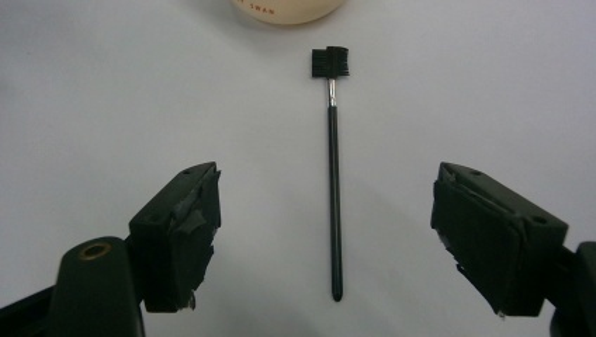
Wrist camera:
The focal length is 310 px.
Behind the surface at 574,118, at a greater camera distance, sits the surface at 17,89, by 3.1 centimetres.
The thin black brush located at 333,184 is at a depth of 18.1 centimetres.
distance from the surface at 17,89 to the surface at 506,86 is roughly 34.3 centimetres
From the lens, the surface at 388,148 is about 19.0 centimetres away.
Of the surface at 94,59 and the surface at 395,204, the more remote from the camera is the surface at 94,59.
